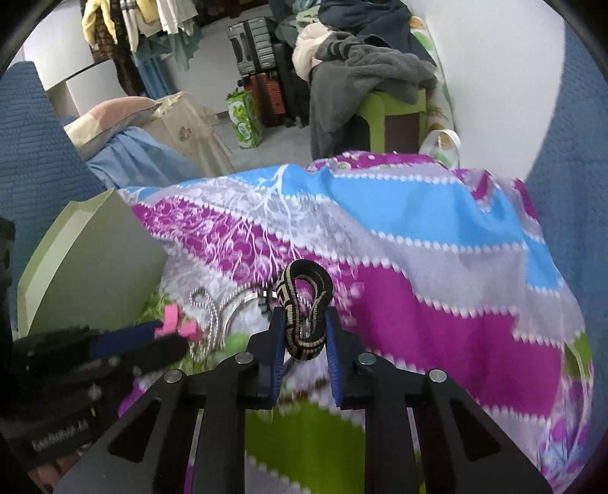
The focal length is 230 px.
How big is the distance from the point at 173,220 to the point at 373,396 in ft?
0.909

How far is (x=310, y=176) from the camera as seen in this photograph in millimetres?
246

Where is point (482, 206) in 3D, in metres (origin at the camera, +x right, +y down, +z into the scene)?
(0.168, -0.044, 0.167)

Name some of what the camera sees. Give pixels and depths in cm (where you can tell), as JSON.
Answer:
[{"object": "black-and-beige woven band", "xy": [304, 304]}, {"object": "green stool", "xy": [395, 110], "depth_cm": 45.9}, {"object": "clip", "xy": [173, 322], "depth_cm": 12.7}]

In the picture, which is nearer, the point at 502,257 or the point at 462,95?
the point at 502,257

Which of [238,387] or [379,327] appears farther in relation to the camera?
[379,327]

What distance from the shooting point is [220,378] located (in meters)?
0.066

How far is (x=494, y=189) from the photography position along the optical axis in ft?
0.494

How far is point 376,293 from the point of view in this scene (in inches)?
6.36

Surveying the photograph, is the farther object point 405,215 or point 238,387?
point 405,215

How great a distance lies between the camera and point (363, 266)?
176mm

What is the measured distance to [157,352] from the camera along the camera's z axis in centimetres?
9.7

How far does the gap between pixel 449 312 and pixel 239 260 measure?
0.611 ft

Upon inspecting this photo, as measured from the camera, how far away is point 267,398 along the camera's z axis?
0.204 ft

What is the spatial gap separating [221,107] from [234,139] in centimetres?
81.5

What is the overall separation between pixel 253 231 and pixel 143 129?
20.59 inches

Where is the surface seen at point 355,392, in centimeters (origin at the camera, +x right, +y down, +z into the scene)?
(1.8, 4.5, 6.5)

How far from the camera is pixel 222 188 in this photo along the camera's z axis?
0.263 m
